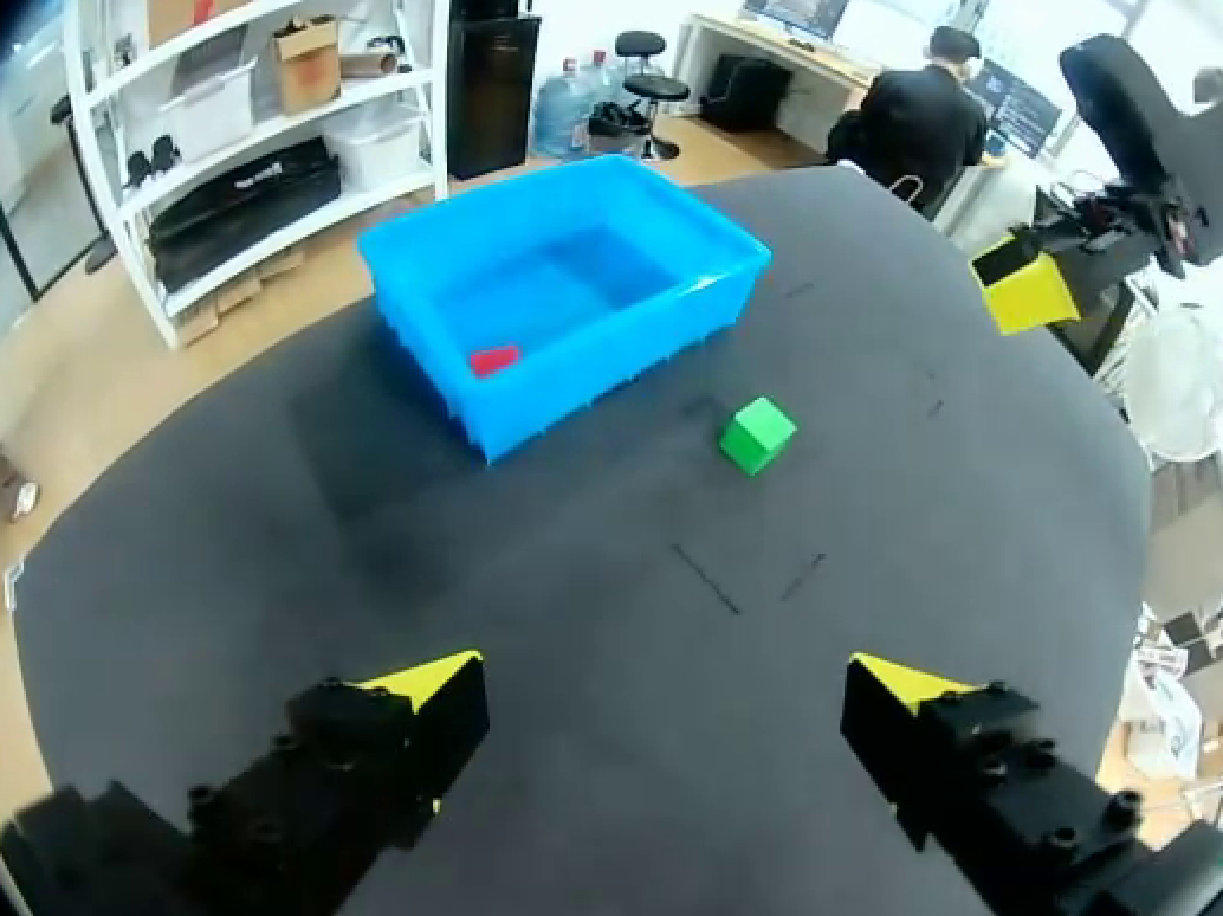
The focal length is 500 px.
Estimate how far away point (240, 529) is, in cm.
21.2
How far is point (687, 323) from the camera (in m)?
0.308
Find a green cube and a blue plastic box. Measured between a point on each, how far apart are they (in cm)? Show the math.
Green cube: pixel (760, 431), depth ≈ 28.2 cm
Blue plastic box: pixel (590, 266), depth ≈ 36.3 cm
Difference in the image plane ≈ 18.0 cm
Depth difference = 36.3 - 28.2 = 8.1 cm
Straight-line distance = √(difference in the image plane² + depth difference²) = √(18.0² + 8.1²) = 19.7 cm
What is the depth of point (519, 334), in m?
0.313
